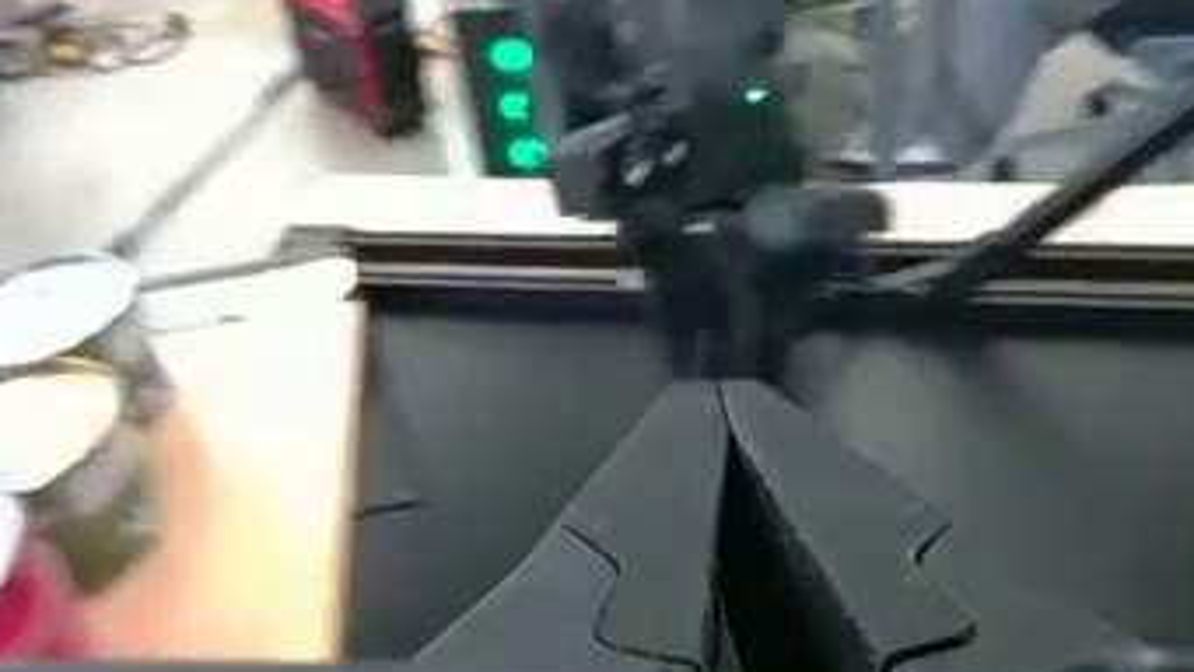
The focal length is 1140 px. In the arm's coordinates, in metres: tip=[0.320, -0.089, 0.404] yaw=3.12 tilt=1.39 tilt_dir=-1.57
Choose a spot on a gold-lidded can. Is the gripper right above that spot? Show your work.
Gold-lidded can: at (36, 428)
Where the gripper would land: below the image
Error right in the image ≈ -0.270 m
Error up in the image ≈ 0.265 m
Image right, in the arm's axes = (cos(yaw), sin(yaw)) = (cos(3.12), sin(3.12)) = (-1.000, 0.022)
Image up, in the arm's axes = (-sin(yaw), cos(yaw)) = (-0.022, -1.000)
Move = error right × image right + error up × image up = -0.270 × (-1.000, 0.022) + 0.265 × (-0.022, -1.000) = (0.264, -0.271) m
Goal = tip + move = (0.320, -0.089) + (0.264, -0.271) = (0.584, -0.360) m
Distance to move = √(0.264² + (-0.271)²) = 0.378 m
Lined up (within 0.02 m)? 0.378 ≥ 0.02, so no
